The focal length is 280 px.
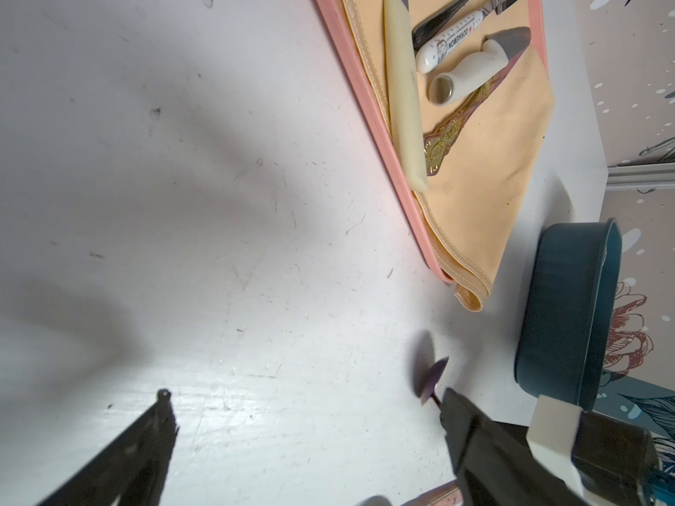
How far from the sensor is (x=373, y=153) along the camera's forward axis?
0.178m

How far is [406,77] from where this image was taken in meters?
0.163

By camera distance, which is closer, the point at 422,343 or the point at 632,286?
the point at 422,343

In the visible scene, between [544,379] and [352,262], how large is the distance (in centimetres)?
34.2

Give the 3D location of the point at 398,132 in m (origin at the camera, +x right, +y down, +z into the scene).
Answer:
(0.035, -0.067, 0.171)

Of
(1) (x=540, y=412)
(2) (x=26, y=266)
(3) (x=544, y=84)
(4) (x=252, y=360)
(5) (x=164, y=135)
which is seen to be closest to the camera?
(2) (x=26, y=266)

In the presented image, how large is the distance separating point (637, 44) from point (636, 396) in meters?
0.610

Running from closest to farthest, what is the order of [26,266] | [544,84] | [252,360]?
[26,266]
[252,360]
[544,84]

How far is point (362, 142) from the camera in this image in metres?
0.170

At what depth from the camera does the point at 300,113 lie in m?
0.138

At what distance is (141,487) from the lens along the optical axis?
0.078m

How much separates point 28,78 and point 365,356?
0.649ft

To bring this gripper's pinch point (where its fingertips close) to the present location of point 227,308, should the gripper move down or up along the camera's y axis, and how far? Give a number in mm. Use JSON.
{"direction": "up", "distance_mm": 26}

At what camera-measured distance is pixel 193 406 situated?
0.389ft

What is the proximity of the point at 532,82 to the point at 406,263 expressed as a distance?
9.28 inches

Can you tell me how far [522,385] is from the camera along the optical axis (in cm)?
40.5

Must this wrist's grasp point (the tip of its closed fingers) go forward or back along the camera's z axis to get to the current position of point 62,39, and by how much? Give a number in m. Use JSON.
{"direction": "back", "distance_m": 0.018}

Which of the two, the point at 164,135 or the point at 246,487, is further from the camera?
the point at 246,487

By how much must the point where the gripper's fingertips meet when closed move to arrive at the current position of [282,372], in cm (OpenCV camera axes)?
(-2.0, 1.1, 5.3)

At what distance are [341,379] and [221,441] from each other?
7.7 cm

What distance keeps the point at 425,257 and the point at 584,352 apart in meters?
0.267

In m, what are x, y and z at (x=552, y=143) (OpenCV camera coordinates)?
(0.285, -0.138, 0.410)

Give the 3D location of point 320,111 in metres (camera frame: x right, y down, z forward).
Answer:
(-0.010, -0.069, 0.146)

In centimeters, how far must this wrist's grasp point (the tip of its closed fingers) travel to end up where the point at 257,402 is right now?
5.9

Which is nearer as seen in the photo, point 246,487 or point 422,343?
point 246,487

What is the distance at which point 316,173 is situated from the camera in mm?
149

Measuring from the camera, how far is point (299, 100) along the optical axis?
0.137 meters
